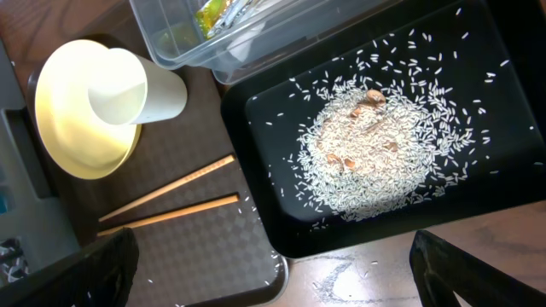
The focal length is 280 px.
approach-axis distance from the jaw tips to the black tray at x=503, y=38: 18.5 cm
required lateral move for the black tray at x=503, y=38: right
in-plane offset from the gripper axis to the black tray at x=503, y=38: 20.0 cm to the right; 6.2 cm up
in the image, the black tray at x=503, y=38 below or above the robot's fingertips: above
